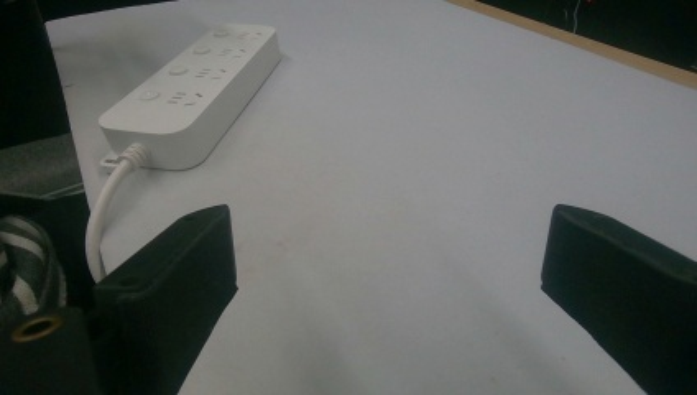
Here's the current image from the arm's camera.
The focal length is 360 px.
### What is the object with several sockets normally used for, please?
Powering several electrical devices.

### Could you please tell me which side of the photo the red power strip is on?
The power strip is on the left side, but it is white rather than red.

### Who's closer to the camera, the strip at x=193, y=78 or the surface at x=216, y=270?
the surface at x=216, y=270

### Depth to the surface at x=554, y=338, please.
16.9 cm

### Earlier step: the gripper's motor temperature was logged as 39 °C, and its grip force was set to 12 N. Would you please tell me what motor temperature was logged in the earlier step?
The logged motor temperature was 39 °C.

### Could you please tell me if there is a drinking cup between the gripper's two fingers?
No, there isn't.

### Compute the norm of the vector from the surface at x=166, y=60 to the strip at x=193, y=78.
13.1 cm

